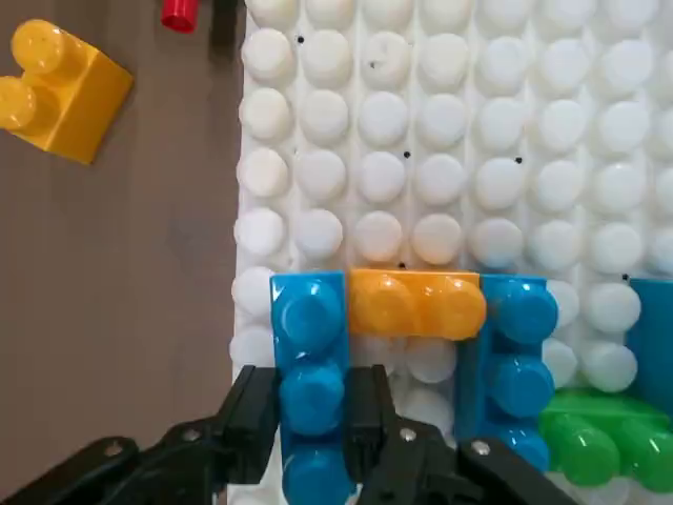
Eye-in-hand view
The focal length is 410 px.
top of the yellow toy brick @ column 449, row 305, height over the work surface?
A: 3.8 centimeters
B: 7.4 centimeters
B
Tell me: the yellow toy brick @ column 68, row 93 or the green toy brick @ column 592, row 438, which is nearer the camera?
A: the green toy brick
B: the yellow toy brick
A
